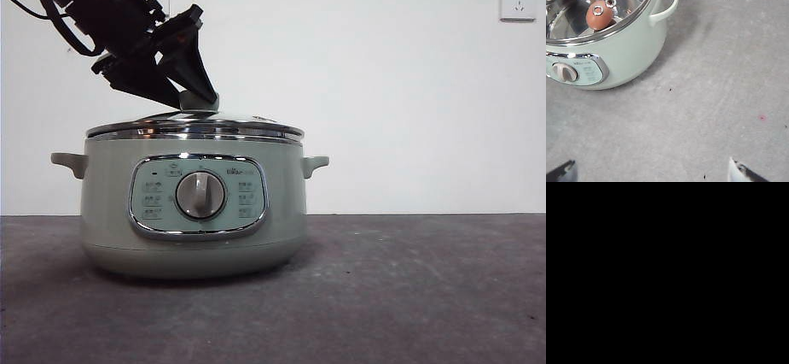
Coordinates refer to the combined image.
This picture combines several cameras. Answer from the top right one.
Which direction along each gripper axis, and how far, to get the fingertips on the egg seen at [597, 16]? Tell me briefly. 10.3 centimetres to the left, 2.9 centimetres up and 43.0 centimetres forward, gripper frame.
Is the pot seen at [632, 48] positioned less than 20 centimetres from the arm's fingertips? no
